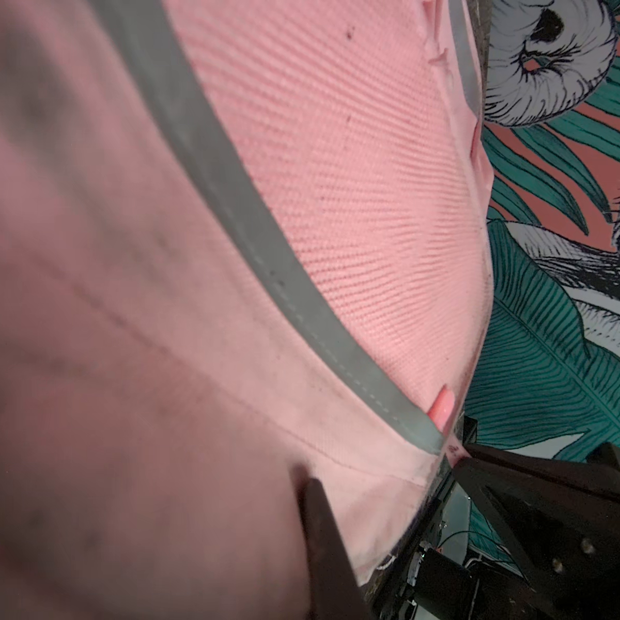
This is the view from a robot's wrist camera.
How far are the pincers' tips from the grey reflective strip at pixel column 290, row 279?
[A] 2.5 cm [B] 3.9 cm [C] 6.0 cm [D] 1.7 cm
C
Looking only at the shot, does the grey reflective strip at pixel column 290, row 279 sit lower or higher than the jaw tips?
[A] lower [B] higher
B
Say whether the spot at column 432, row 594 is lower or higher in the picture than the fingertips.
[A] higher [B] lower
B
